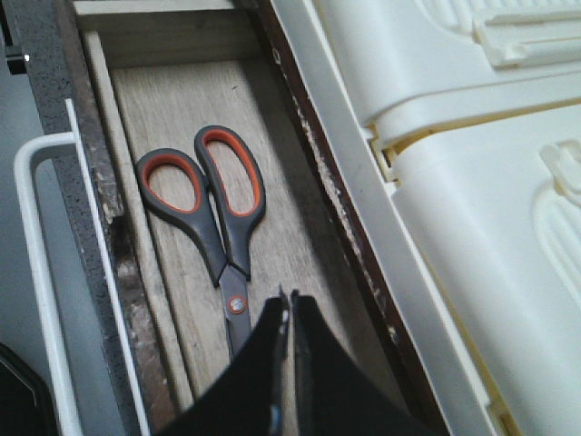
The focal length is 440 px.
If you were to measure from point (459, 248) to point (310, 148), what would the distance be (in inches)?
3.44

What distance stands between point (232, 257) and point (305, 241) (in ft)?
0.169

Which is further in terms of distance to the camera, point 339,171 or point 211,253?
point 211,253

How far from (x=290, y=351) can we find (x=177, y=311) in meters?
0.160

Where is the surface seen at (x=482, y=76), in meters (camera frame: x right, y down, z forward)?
(0.076, -0.053, 0.181)

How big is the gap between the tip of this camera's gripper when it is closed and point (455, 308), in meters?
0.078

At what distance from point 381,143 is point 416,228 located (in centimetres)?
4.0

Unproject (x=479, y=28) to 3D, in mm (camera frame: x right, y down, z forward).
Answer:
(77, -74, 186)

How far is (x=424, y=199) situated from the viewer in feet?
0.556

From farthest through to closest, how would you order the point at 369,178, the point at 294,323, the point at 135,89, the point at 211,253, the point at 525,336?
the point at 135,89 > the point at 211,253 > the point at 369,178 > the point at 525,336 > the point at 294,323

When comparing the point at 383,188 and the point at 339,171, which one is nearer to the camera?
the point at 383,188

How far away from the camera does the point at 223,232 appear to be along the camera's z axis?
0.853 feet

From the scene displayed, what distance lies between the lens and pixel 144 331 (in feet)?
0.603

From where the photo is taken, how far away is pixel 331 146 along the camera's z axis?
0.212 metres

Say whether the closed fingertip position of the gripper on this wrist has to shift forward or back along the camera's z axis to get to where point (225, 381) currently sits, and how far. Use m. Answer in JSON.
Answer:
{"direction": "back", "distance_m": 0.041}

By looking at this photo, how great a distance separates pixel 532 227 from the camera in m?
0.154

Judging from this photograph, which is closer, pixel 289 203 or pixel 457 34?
pixel 457 34

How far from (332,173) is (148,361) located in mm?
113

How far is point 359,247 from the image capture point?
0.202m

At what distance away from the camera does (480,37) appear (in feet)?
0.609

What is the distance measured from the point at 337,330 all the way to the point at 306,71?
0.489ft

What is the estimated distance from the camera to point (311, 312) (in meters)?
0.102

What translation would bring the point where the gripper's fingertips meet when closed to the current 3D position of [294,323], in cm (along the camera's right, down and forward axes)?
(-0.1, -0.6, -1.7)

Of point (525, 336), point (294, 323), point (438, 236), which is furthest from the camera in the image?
point (438, 236)

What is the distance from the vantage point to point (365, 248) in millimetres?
201

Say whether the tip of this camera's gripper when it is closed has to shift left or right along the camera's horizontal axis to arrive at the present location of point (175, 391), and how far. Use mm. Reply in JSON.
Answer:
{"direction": "left", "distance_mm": 51}

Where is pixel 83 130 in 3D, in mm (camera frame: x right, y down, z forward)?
(-93, -35, 198)
